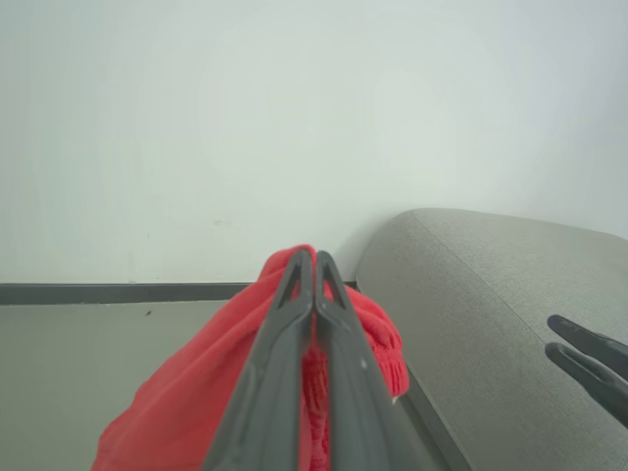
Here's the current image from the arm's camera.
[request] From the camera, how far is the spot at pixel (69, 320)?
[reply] 57.4 centimetres
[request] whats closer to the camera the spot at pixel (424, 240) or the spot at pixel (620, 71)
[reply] the spot at pixel (424, 240)
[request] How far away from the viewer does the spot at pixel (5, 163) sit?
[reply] 44.1 centimetres
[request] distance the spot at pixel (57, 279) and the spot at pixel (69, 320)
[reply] 8.3 centimetres
